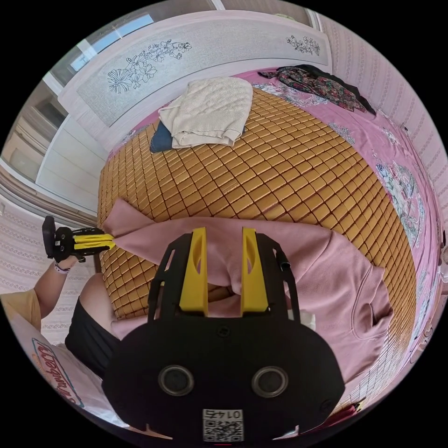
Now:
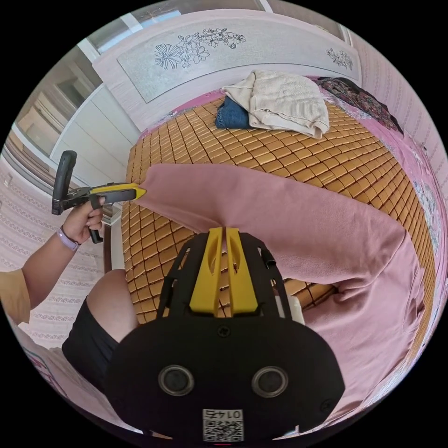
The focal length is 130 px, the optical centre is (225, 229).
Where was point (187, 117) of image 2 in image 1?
[140, 138]
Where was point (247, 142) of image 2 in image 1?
[172, 163]
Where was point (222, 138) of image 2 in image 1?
[157, 161]
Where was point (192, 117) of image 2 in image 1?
[143, 139]
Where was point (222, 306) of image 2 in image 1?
[147, 296]
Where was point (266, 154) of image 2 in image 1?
[183, 173]
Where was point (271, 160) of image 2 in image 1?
[185, 179]
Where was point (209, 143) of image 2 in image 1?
[148, 168]
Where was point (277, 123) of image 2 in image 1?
[194, 141]
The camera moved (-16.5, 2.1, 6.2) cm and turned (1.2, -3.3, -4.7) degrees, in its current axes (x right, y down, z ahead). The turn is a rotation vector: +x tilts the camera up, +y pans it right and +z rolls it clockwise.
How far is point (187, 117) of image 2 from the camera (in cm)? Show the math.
Same point in image 1: (140, 138)
Lens distortion: too large to triangulate
Depth by eye ≈ 37.8 cm
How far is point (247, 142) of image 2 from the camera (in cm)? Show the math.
Same point in image 1: (172, 163)
Lens distortion: too large to triangulate
Depth by eye ≈ 26.7 cm
